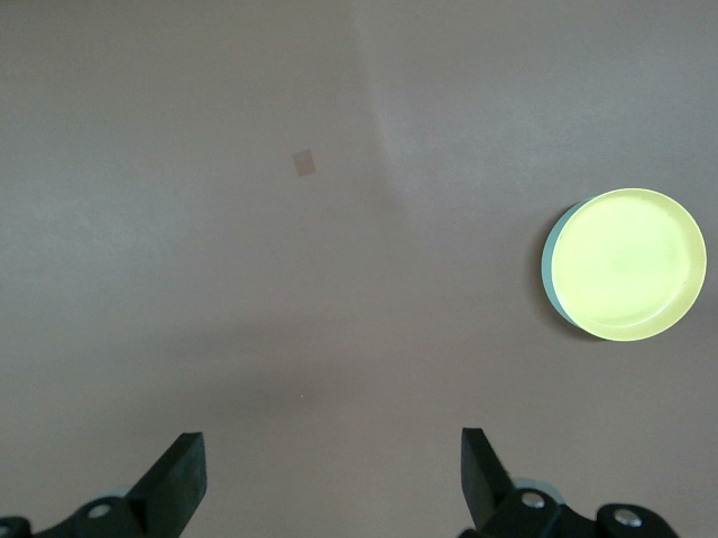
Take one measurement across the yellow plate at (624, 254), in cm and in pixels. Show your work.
True span ~ 18.8 cm
Opposite edges: (597, 196), (652, 334)
Span in the image = sqrt((652 - 597)**2 + (334 - 196)**2) = 149 px
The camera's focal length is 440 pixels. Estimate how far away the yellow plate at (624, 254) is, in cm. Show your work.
Depth = focal length * true span / span in the image = 440 * 18.8 / 149 = 55.5 cm
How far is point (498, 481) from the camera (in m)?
0.114
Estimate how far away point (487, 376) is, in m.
0.573
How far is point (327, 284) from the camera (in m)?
0.564
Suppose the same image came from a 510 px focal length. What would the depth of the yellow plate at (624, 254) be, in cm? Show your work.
Depth = focal length * true span / span in the image = 510 * 18.8 / 149 = 64.3 cm
